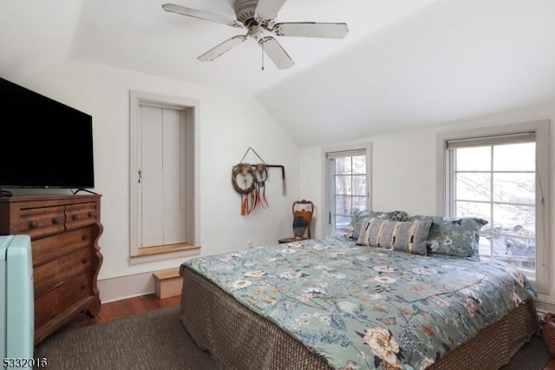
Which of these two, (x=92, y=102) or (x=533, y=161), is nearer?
(x=533, y=161)

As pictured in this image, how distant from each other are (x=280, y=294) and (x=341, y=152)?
2.81m

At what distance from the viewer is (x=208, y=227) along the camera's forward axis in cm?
376

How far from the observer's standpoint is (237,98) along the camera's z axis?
400 centimetres

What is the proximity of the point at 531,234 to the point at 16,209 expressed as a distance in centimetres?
383

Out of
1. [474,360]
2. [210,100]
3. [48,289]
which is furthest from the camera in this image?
[210,100]

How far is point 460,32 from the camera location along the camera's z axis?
2.11m

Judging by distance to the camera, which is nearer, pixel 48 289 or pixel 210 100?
pixel 48 289

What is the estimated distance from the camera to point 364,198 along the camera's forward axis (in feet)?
12.8

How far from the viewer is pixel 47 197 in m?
2.06

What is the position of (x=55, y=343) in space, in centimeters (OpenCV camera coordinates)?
(-166, 118, 221)

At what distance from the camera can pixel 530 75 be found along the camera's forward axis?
221 centimetres

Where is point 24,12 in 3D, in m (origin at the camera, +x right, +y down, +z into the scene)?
(-1.49, -1.01, 1.74)

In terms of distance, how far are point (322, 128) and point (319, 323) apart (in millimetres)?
3069

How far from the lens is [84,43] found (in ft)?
8.55

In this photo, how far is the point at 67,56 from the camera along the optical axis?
281 centimetres

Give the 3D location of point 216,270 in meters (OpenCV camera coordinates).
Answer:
(-0.45, 0.63, 2.16)

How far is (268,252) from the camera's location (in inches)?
105

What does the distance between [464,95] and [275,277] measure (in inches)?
88.7

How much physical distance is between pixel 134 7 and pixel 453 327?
2.82 metres

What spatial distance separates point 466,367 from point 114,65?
381 cm

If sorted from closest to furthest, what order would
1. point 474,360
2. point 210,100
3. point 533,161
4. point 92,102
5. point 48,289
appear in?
point 474,360 < point 48,289 < point 533,161 < point 92,102 < point 210,100

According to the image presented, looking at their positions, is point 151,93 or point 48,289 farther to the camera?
point 151,93
